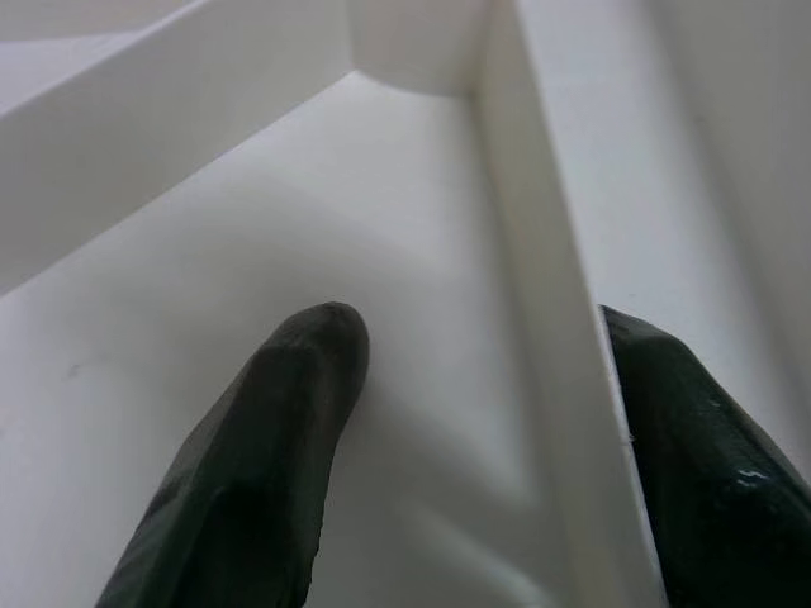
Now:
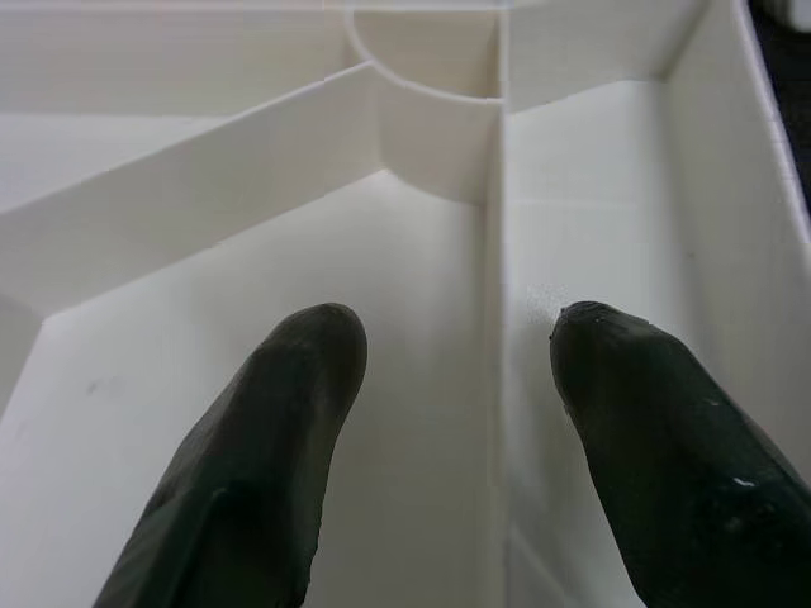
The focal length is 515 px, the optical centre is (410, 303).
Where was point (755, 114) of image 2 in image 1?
out of view
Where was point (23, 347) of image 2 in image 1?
out of view
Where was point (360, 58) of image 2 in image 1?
out of view
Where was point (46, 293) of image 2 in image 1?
out of view
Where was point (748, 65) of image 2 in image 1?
out of view
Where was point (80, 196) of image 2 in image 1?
out of view
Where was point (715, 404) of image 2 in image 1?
on the gripper
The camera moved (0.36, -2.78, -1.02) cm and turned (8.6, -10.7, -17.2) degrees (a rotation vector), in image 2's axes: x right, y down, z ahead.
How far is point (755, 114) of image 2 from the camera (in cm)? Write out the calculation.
In image 1: out of view, so can't triangulate
Depth by eye ~ 11.3 cm
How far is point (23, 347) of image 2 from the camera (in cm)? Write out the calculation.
In image 1: out of view, so can't triangulate
Depth by eye ~ 13.0 cm
